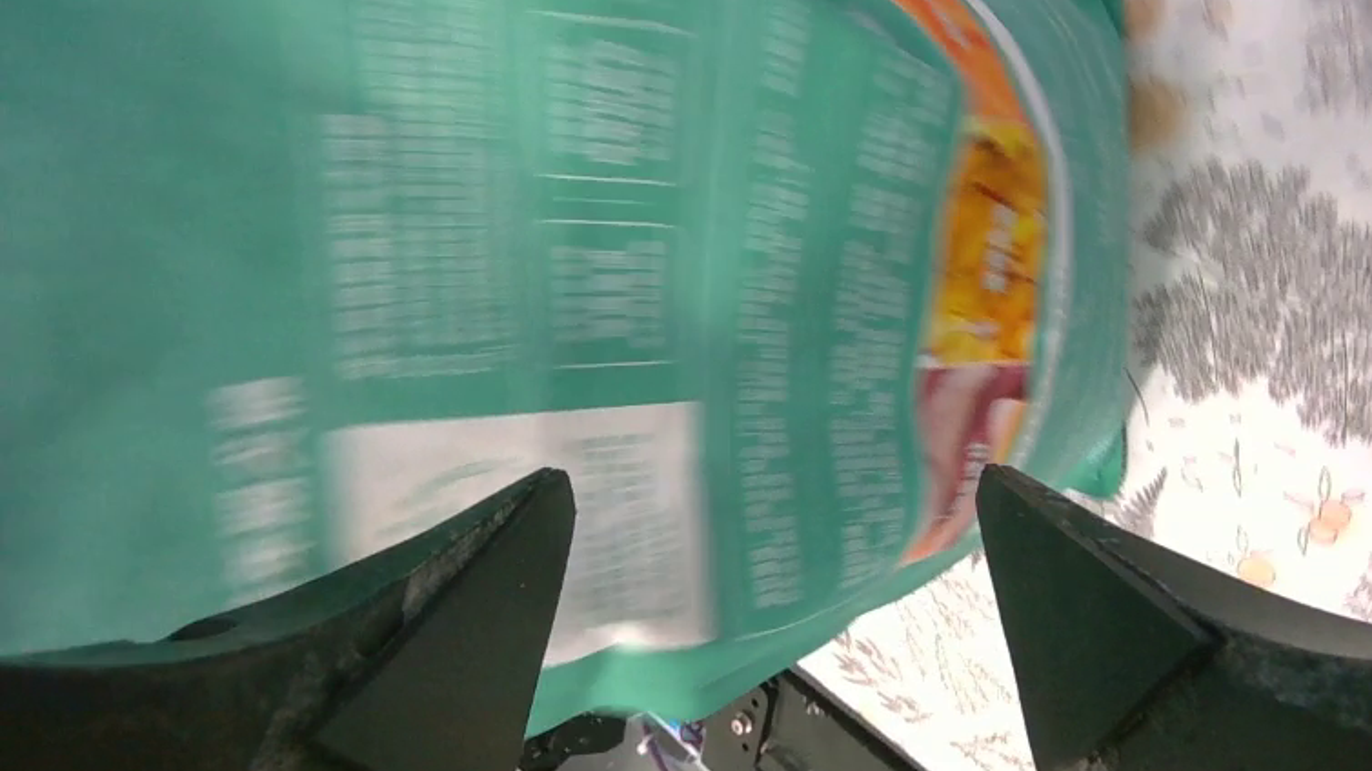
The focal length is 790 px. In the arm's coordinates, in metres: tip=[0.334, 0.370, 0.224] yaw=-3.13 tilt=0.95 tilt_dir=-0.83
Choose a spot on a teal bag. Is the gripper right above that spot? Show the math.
Teal bag: pixel (639, 213)
Where the gripper would land: (916, 429)
Offset right in the picture: about -0.028 m
Offset up in the picture: about 0.050 m
Picture right, in the arm's axes = (cos(yaw), sin(yaw)) = (cos(-3.13), sin(-3.13)) = (-1.000, -0.012)
Picture up, in the arm's axes = (-sin(yaw), cos(yaw)) = (0.012, -1.000)
Move = offset right * picture right + offset up * picture up = -0.028 * (-1.000, -0.012) + 0.050 * (0.012, -1.000) = (0.029, -0.050) m
New position = tip + move = (0.334, 0.370) + (0.029, -0.050) = (0.363, 0.320) m
Distance to move = sqrt(0.029^2 + (-0.050)^2) = 0.058 m
Lined up (within 0.02 m)? 0.058 >= 0.02, so no
